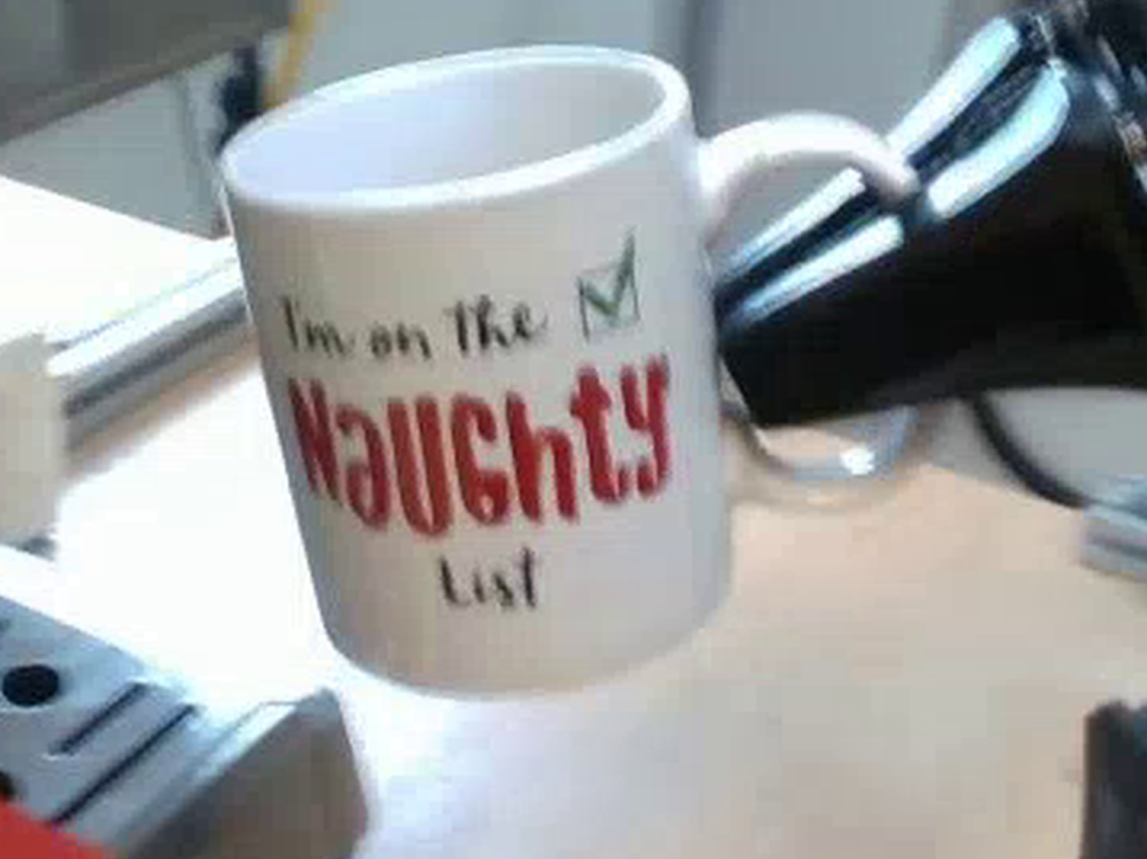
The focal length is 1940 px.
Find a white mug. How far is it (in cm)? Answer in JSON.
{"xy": [472, 235], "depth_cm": 29.8}
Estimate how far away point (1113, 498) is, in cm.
66.0
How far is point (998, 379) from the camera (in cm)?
32.6
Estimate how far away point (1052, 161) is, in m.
0.305
